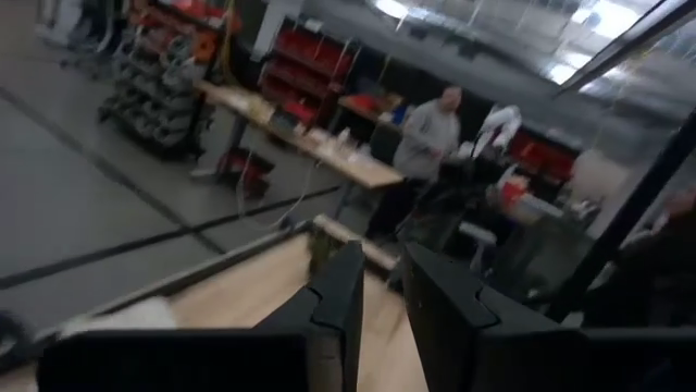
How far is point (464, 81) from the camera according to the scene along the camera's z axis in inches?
185.70

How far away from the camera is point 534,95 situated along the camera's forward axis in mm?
4503

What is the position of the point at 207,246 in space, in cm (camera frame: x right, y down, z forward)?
(-96.0, 31.4, 235.0)

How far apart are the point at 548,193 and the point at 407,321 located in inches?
168.06

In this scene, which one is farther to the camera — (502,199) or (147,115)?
(147,115)

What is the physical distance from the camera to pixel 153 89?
305.8cm

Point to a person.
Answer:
[430,137]

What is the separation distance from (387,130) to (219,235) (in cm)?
260.1

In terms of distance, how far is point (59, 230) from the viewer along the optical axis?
6.211ft

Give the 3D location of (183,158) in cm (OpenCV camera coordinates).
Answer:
(-165.6, -40.7, 346.8)

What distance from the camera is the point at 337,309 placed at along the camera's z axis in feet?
0.209

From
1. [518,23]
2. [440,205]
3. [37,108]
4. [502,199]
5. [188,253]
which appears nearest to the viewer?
[440,205]

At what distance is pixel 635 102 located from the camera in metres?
4.164

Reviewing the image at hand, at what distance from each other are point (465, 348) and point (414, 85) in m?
5.174

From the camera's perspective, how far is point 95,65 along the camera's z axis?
432.5 cm

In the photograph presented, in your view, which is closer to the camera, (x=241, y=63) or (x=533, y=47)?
(x=241, y=63)

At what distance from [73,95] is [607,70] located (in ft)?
17.647

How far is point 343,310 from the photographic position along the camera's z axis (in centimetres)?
6.4
